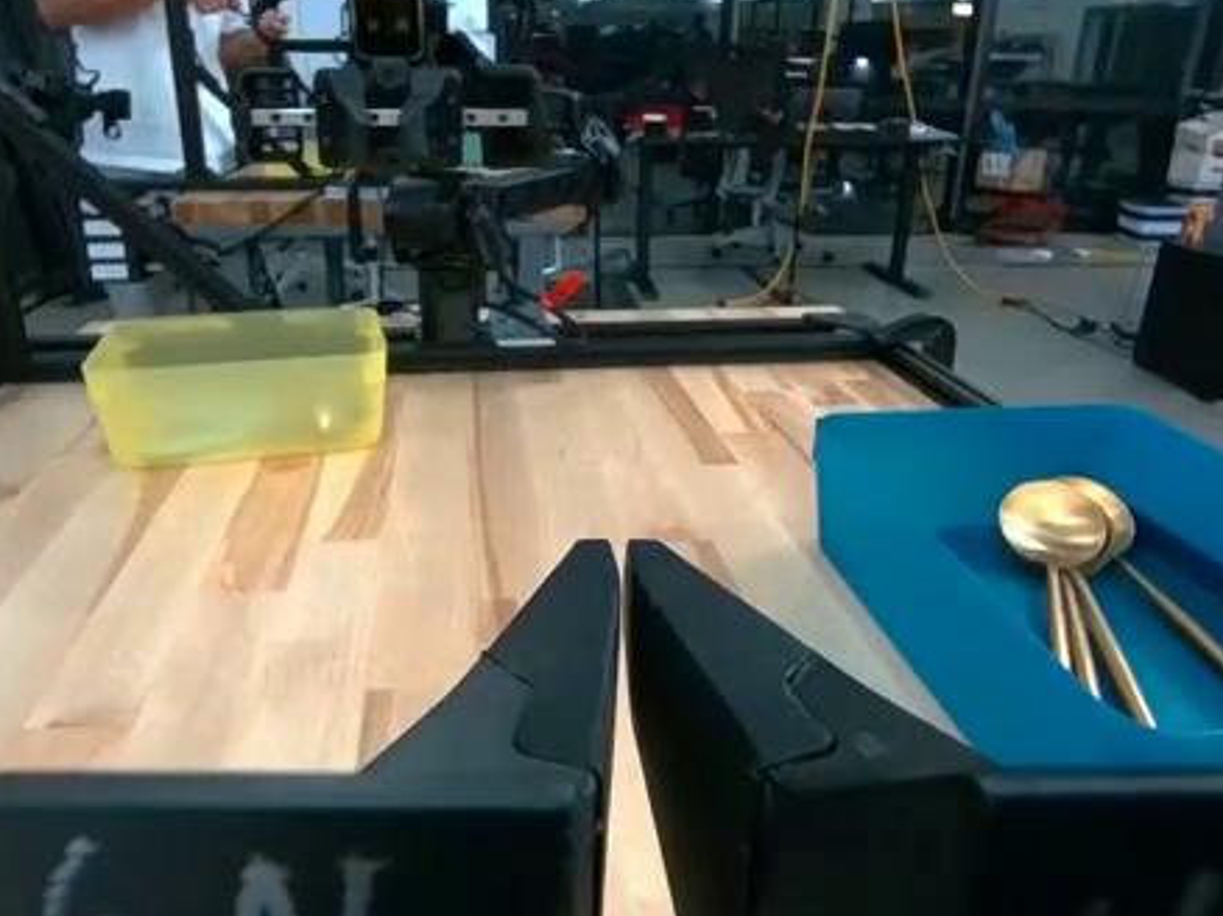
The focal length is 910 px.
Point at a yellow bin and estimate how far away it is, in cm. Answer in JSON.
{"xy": [249, 383], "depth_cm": 50.4}
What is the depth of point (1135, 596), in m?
0.426
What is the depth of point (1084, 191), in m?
4.072
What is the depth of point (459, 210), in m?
0.692
